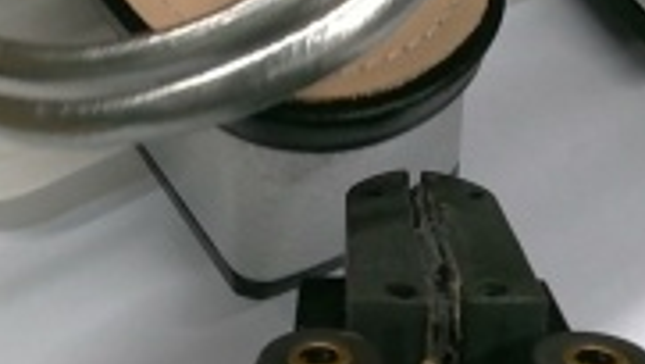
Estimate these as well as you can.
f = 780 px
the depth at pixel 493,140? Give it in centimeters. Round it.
17 cm
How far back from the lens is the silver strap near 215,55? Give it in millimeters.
86 mm
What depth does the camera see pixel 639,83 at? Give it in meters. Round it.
0.18 m
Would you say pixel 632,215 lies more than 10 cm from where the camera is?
Yes
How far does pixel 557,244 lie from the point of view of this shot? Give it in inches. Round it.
6 in
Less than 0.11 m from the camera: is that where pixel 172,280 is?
No
